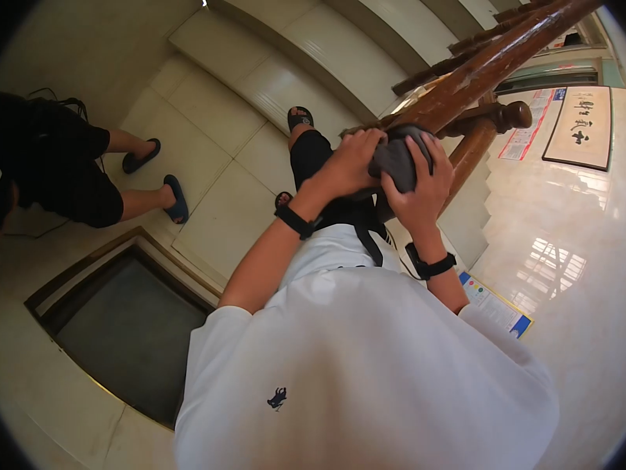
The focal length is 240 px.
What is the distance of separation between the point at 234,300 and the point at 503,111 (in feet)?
2.82

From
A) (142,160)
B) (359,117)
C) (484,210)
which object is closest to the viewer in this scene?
(359,117)

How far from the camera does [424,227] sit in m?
0.34

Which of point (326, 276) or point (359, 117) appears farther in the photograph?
point (359, 117)

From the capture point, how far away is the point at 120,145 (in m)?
0.93

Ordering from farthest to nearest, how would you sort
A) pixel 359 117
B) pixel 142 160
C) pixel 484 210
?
pixel 484 210 → pixel 142 160 → pixel 359 117

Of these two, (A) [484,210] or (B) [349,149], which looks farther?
(A) [484,210]

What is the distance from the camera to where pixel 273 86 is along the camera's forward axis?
993mm

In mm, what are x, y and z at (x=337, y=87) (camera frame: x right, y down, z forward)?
(102, -642, 900)

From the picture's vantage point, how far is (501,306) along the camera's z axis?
112.0 centimetres

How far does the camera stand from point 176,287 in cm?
118.4

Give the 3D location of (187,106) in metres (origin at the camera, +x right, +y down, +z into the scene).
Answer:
(-0.708, -0.721, 1.076)

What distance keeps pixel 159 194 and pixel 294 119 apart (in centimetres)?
76.8

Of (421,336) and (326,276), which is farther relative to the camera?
(326,276)

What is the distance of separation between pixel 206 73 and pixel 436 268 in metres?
1.44

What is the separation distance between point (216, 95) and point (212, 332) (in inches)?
49.88

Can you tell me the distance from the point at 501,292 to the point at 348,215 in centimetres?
168.6

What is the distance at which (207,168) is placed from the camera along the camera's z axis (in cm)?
118.9

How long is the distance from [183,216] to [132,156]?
0.49 metres

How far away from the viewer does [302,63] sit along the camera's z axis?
89.1 cm

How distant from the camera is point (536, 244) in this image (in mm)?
1154

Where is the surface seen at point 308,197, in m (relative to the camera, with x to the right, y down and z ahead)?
(-0.007, -0.058, 0.374)

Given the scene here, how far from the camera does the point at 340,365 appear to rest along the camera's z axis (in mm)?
220
